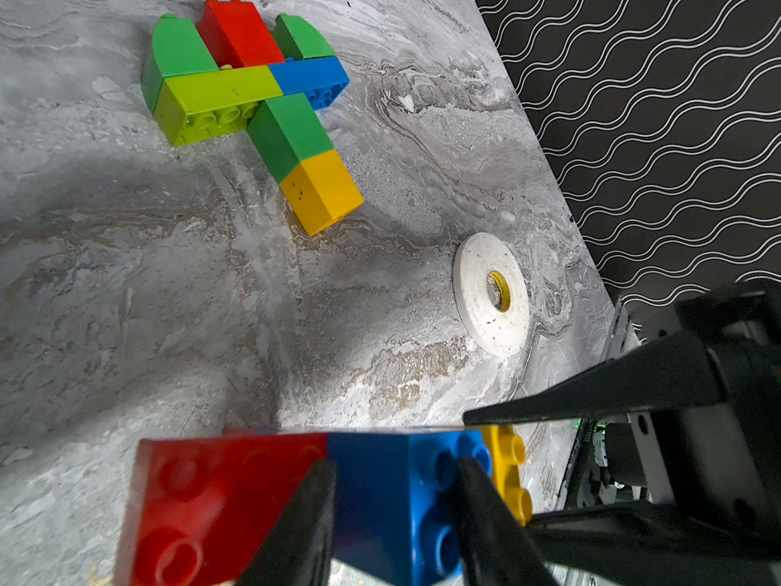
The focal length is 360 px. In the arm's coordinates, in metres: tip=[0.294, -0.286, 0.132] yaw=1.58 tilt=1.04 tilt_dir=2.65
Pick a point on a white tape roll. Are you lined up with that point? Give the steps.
White tape roll: pixel (492, 296)
Where the gripper would land, going straight down: (397, 480)
Offset right in the picture ≈ 0.232 m
Offset up in the picture ≈ 0.136 m
Picture right, in the arm's axes = (cos(yaw), sin(yaw)) = (cos(1.58), sin(1.58)) = (-0.009, 1.000)
Picture up, in the arm's axes = (-sin(yaw), cos(yaw)) = (-1.000, -0.009)
Move = offset right × picture right + offset up × picture up = 0.232 × (-0.009, 1.000) + 0.136 × (-1.000, -0.009) = (-0.138, 0.231) m
Target = tip + move = (0.294, -0.286) + (-0.138, 0.231) = (0.156, -0.055) m
Length of the move = √((-0.138)² + 0.231²) = 0.269 m
Lined up (within 0.02 m)? 0.269 ≥ 0.02, so no
